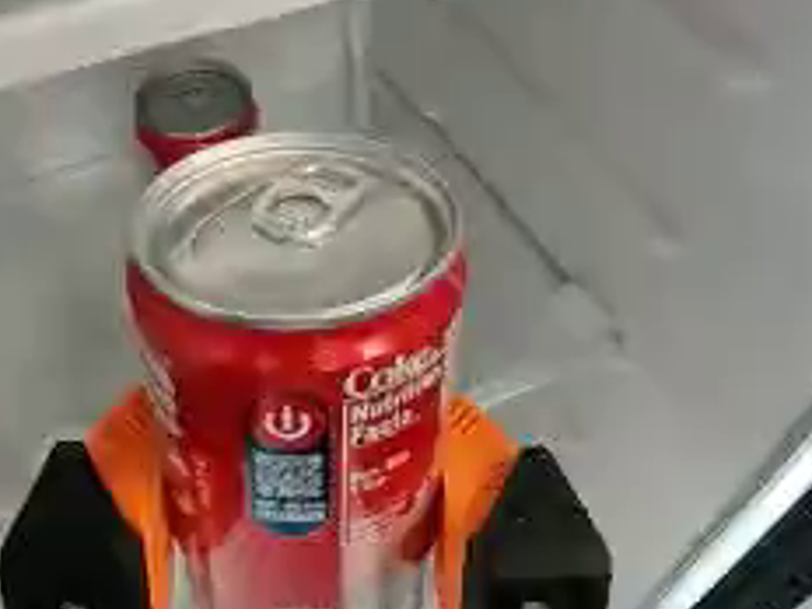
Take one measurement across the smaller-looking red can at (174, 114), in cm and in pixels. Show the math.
True span ≈ 5.8 cm
Edge pixels: (134, 132), (250, 83)
Span in the image = √((250 − 134)² + (132 − 83)²) = 126 px
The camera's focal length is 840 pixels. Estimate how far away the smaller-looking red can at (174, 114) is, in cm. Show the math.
Distance from the camera = focal length × true span ÷ span in the image = 840 × 5.8 ÷ 126 = 38.7 cm
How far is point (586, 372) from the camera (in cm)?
44.4
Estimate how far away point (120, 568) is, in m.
0.13
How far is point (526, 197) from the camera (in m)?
0.44
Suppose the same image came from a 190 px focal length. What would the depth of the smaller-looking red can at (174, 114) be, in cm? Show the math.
Distance from the camera = focal length × true span ÷ span in the image = 190 × 5.8 ÷ 126 = 8.7 cm
